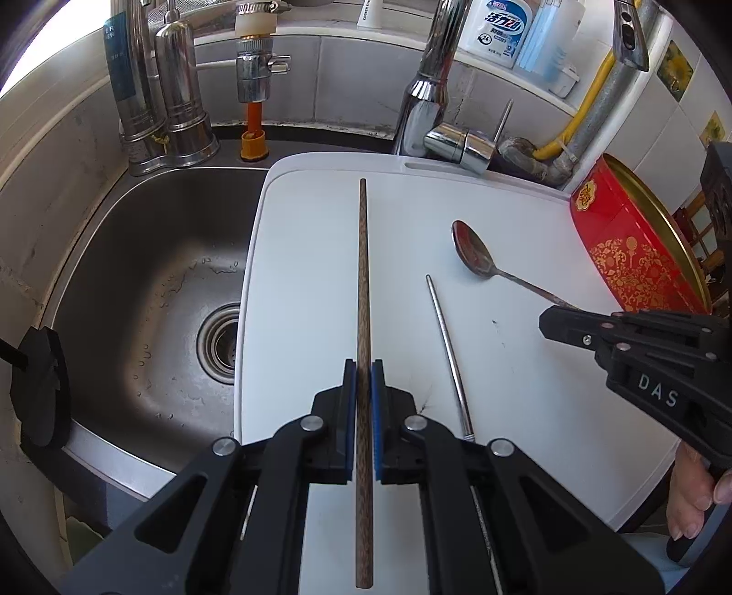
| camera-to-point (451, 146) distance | 9.4 inches |
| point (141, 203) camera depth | 10.3 inches |
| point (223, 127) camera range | 13.1 inches |
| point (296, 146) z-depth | 12.0 inches |
